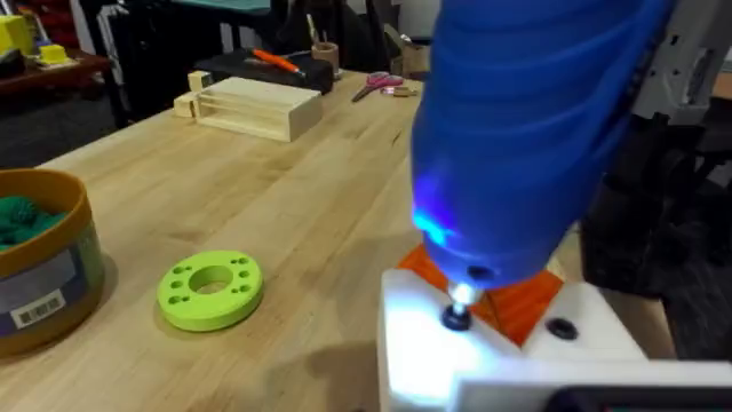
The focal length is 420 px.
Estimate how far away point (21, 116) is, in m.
2.780
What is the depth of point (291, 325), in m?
0.356
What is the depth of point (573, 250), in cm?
46.1
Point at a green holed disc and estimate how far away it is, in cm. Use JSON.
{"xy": [209, 290], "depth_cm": 38.4}
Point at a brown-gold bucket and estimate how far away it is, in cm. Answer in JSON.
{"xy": [52, 267], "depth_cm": 30.3}
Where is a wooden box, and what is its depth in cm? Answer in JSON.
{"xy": [270, 110], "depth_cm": 66.5}
